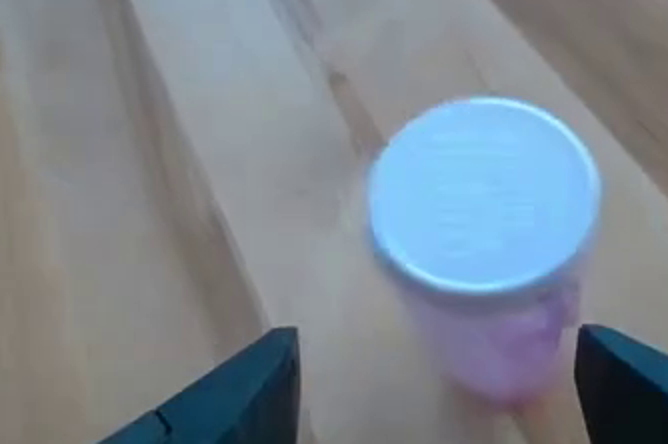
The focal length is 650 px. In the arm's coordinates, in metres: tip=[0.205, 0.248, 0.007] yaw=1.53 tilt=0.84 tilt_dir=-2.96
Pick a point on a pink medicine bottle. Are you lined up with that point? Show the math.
Pink medicine bottle: pixel (485, 241)
Spot straight below the gripper: (449, 352)
Gap right in the image ≈ 0.011 m
Gap up in the image ≈ -0.001 m
Image right, in the arm's axes = (cos(yaw), sin(yaw)) = (cos(1.53), sin(1.53)) = (0.041, 0.999)
Image up, in the arm's axes = (-sin(yaw), cos(yaw)) = (-0.999, 0.041)
Move = gap right × image right + gap up × image up = 0.011 × (0.041, 0.999) + (-0.001) × (-0.999, 0.041) = (0.001, 0.011) m
Goal = tip + move = (0.205, 0.248) + (0.001, 0.011) = (0.206, 0.259) m
Distance to move = √(0.001² + 0.011²) = 0.011 m
Lined up (within 0.02 m)? 0.011 < 0.02, so yes
